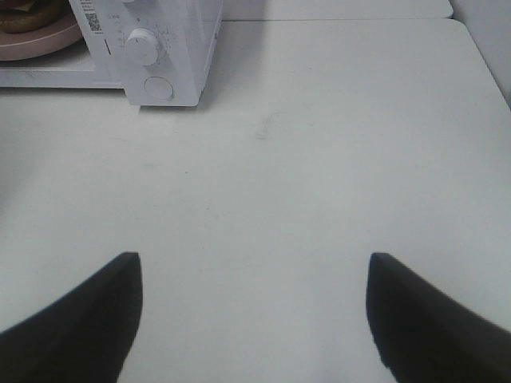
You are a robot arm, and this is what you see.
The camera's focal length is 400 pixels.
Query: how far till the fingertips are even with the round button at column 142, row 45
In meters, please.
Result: 0.363
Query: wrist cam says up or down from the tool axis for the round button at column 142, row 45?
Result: up
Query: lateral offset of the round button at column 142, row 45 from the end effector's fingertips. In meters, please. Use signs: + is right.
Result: -0.116
